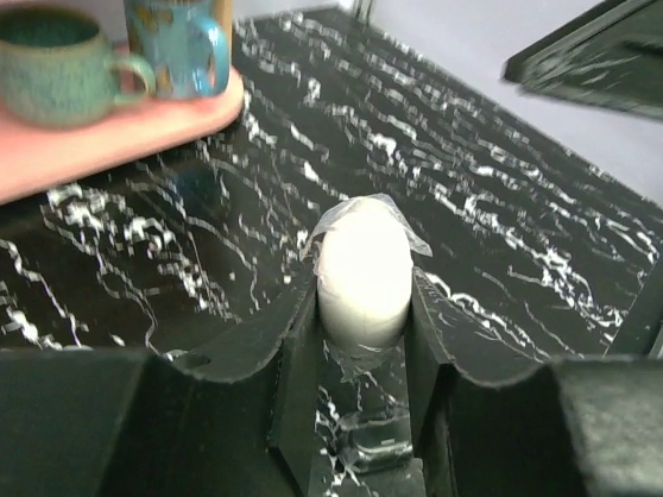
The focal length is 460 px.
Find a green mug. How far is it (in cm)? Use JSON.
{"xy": [54, 63], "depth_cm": 39.3}
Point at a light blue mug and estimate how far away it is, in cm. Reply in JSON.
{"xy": [172, 30], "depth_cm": 45.4}
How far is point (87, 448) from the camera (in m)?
0.03
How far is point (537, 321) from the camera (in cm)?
46.1
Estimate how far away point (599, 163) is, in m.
0.71
